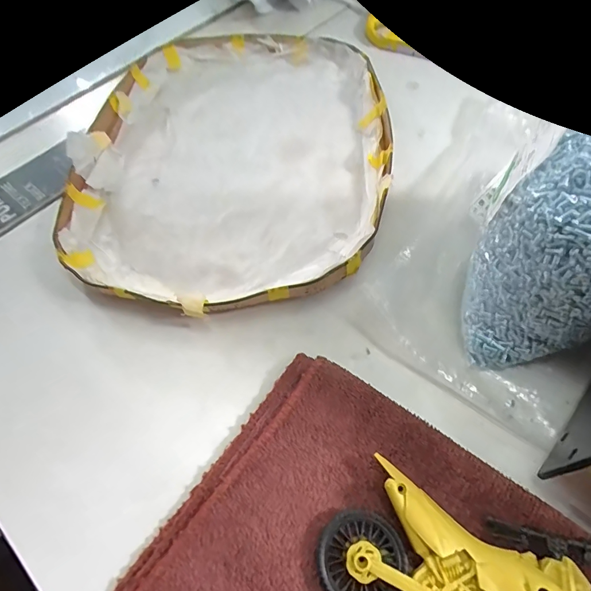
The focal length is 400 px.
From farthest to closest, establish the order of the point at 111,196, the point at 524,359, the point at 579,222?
the point at 111,196 → the point at 524,359 → the point at 579,222

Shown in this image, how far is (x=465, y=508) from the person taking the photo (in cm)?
18.6

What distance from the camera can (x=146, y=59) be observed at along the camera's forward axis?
0.367 metres

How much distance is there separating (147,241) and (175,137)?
10.9cm

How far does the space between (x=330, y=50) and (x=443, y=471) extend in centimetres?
37.0

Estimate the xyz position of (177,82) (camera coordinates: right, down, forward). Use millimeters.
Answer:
(-117, -211, 395)

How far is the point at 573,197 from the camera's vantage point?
0.157 meters

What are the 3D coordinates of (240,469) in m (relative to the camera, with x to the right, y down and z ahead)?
(-0.027, 0.087, 0.198)

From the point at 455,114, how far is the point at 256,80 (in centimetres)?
18.9

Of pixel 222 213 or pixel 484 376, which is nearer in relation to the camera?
pixel 484 376

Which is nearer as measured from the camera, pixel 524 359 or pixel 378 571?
pixel 378 571

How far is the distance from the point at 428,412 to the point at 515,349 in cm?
5.7

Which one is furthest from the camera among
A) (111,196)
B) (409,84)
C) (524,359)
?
(409,84)

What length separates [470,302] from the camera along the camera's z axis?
0.725 feet

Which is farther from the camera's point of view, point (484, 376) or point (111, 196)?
point (111, 196)

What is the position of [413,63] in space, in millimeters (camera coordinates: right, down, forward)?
(114, -223, 384)

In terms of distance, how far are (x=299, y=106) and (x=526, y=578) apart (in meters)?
0.359

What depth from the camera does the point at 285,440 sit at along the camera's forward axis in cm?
20.6

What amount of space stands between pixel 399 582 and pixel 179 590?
0.095m

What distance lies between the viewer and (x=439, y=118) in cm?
34.1

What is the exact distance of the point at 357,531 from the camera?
0.176m

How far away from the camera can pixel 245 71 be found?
392 millimetres

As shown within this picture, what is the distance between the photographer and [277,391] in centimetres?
21.8
